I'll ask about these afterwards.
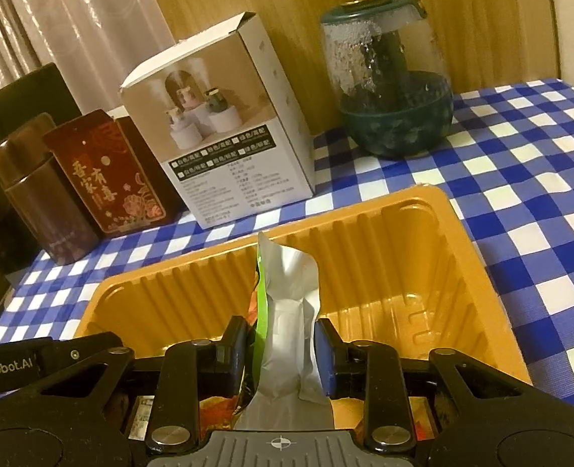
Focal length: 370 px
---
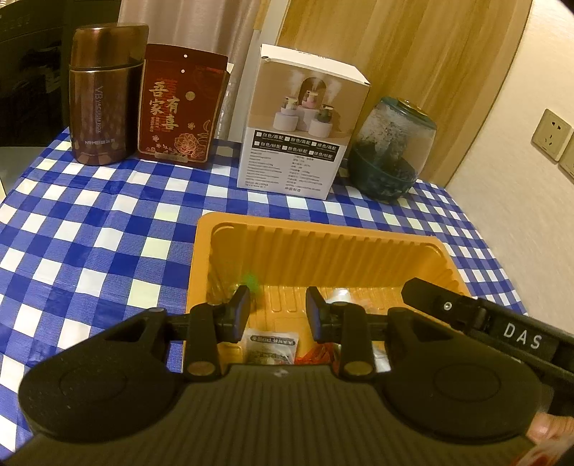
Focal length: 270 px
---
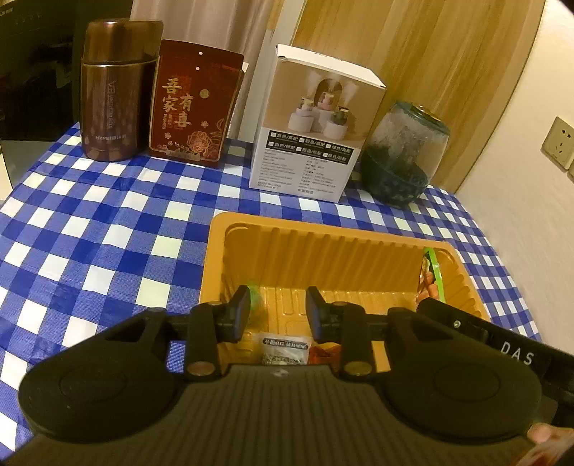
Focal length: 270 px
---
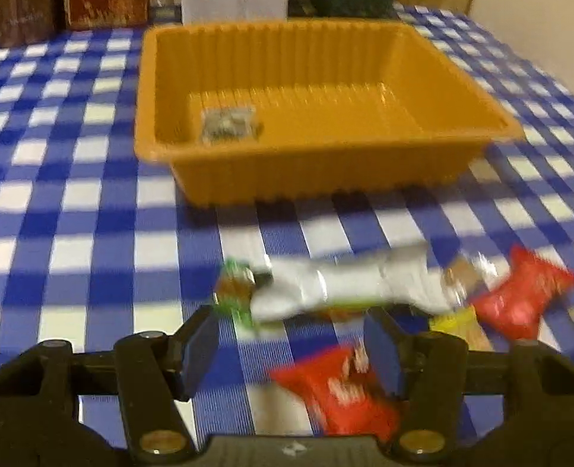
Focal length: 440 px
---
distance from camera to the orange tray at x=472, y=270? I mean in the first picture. The depth is 16.4 cm.
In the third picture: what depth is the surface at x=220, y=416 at Looks like 4.4 cm.
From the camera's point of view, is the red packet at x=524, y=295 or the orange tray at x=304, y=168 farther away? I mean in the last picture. The orange tray, by depth.
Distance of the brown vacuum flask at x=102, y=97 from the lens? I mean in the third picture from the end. The brown vacuum flask at x=102, y=97 sits about 25.5 cm away.
